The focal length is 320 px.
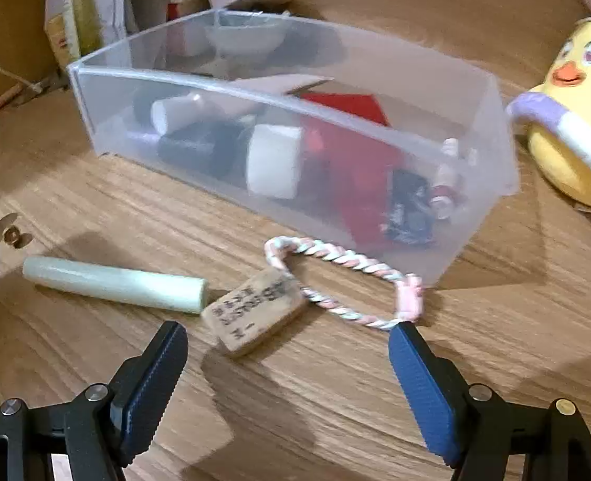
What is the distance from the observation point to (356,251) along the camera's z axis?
0.526 ft

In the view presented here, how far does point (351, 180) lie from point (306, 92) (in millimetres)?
131

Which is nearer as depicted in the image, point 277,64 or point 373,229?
point 373,229

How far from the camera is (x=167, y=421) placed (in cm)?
10.5

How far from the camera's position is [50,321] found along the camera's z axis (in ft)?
0.41

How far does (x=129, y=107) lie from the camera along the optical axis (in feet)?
0.53

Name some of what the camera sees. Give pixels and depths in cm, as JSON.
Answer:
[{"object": "wooden tag", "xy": [258, 314], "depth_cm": 12.9}]

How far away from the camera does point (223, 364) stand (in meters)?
0.12

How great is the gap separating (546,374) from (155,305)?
0.20m

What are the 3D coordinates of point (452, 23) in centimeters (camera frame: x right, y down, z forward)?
(17.3, -23.7, 26.7)

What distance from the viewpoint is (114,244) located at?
0.16 meters

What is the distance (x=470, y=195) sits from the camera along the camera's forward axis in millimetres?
104

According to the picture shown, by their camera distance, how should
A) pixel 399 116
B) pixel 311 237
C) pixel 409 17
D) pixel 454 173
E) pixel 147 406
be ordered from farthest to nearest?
pixel 409 17
pixel 399 116
pixel 311 237
pixel 454 173
pixel 147 406

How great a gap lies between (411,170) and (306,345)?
0.08 meters

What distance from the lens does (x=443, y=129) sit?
236 mm

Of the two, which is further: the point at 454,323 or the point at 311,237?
the point at 311,237

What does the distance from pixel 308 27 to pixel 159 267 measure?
0.22m

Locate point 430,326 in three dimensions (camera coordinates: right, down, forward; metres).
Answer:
(0.064, 0.040, 0.140)
